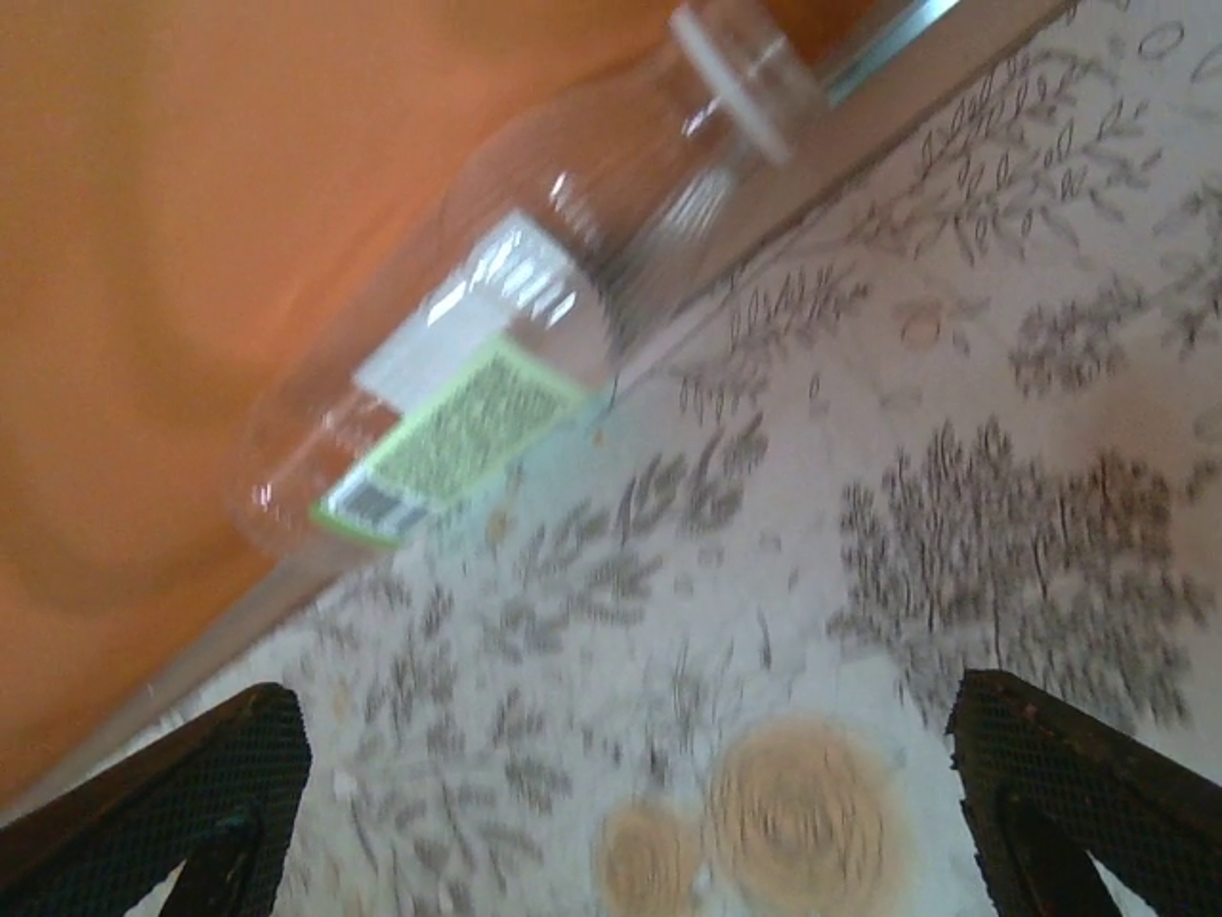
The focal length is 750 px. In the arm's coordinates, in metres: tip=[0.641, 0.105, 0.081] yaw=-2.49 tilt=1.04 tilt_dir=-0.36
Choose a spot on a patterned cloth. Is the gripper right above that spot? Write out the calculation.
Patterned cloth: pixel (927, 457)
Going straight down, the gripper lands at: (856, 717)
Gap right in the picture ≈ 0.021 m
Gap up in the picture ≈ 0.047 m
Picture right, in the arm's axes = (cos(yaw), sin(yaw)) = (cos(-2.49), sin(-2.49)) = (-0.795, -0.606)
Picture up, in the arm's axes = (-sin(yaw), cos(yaw)) = (0.606, -0.795)
Move = gap right × picture right + gap up × picture up = 0.021 × (-0.795, -0.606) + 0.047 × (0.606, -0.795) = (0.012, -0.050) m
New position = tip + move = (0.641, 0.105) + (0.012, -0.050) = (0.653, 0.055) m
Distance to move = √(0.012² + (-0.050)²) = 0.051 m
Lined up (within 0.02 m)? 0.051 ≥ 0.02, so no
